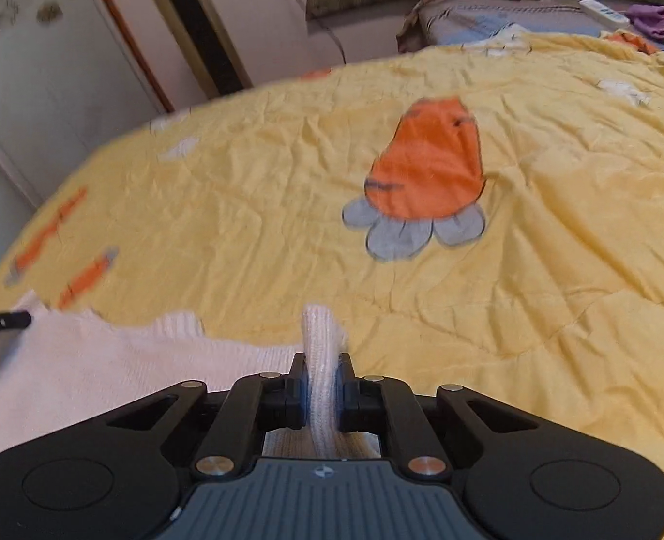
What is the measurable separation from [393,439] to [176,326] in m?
0.17

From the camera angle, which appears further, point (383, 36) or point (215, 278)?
point (383, 36)

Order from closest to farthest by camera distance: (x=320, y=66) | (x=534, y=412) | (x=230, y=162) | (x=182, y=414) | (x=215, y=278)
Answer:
(x=182, y=414), (x=534, y=412), (x=215, y=278), (x=230, y=162), (x=320, y=66)

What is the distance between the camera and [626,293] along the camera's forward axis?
138 mm

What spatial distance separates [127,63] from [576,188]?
1552mm

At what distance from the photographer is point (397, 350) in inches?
6.58

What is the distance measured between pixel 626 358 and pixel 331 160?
25.9cm

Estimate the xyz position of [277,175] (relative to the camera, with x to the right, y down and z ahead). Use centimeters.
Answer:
(-4.7, -8.3, 30.7)

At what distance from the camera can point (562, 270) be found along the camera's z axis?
0.16m

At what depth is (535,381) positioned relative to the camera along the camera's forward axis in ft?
0.43

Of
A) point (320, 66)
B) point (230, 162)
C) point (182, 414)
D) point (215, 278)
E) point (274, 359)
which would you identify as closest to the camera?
point (182, 414)

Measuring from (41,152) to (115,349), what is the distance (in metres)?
1.02

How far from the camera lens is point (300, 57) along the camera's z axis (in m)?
1.14

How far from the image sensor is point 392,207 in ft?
0.77

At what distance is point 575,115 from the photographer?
0.806 feet

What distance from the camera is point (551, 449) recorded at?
0.180 ft

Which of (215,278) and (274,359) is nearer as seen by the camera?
(274,359)

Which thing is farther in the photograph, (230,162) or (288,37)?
(288,37)

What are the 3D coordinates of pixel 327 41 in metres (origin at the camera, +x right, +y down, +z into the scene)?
(-0.009, -0.798, 1.082)

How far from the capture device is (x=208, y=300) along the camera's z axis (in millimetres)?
232

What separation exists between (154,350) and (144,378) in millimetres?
20

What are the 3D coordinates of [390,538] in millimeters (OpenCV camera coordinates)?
(9, 38, 40)

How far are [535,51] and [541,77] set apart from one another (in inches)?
4.42
